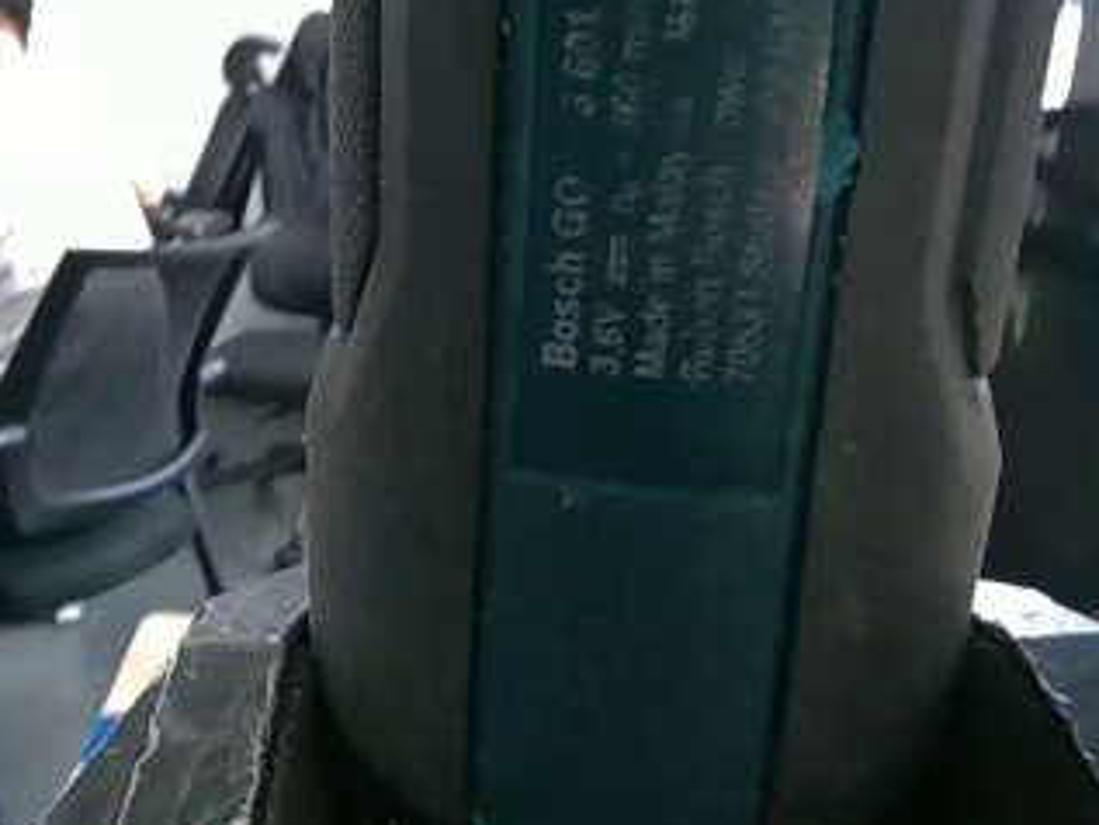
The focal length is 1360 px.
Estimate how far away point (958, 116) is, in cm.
6.0
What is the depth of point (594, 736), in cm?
6.8
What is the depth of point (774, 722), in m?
0.068
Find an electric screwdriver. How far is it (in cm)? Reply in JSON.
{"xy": [688, 67], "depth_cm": 5.9}
